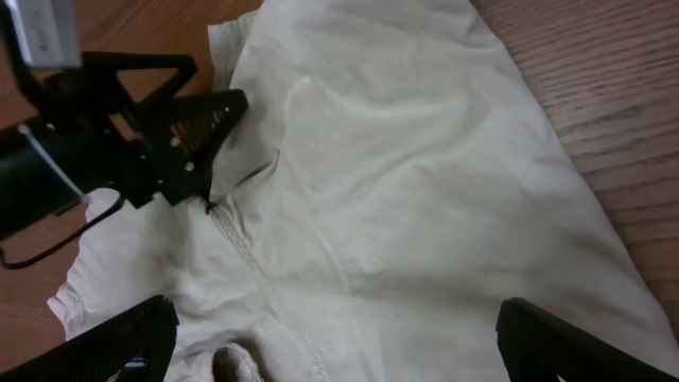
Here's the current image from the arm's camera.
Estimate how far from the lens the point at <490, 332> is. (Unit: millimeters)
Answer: 208 mm.
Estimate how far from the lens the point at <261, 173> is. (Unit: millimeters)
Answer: 303 mm.
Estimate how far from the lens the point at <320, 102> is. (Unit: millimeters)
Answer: 271 mm.
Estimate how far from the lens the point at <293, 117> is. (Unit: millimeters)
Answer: 285 mm.
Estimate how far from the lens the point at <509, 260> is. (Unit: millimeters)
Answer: 203 mm.
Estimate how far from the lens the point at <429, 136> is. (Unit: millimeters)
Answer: 228 mm.
